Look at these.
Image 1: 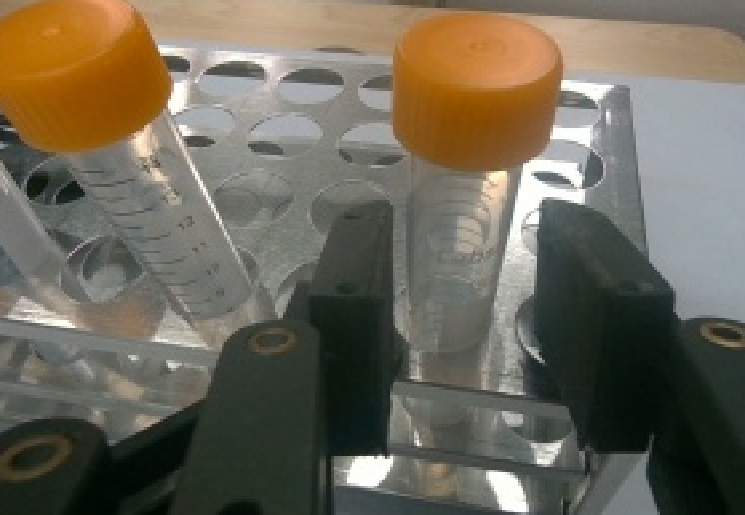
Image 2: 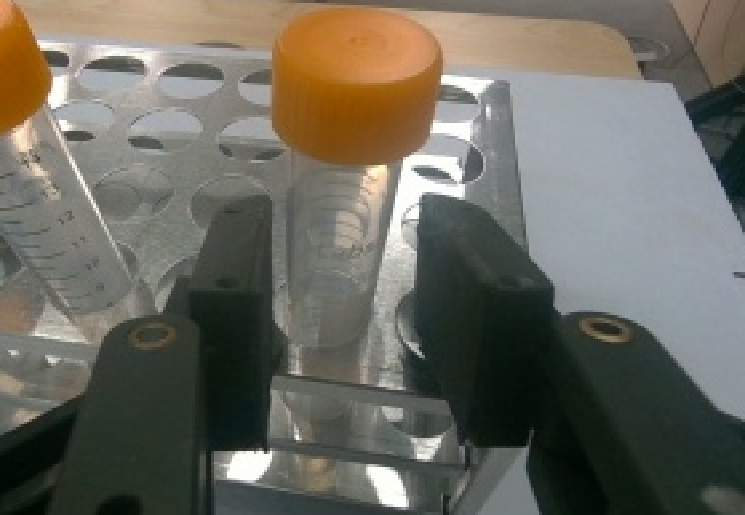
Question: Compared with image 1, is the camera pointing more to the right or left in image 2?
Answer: right

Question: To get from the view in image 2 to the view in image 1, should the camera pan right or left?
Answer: left

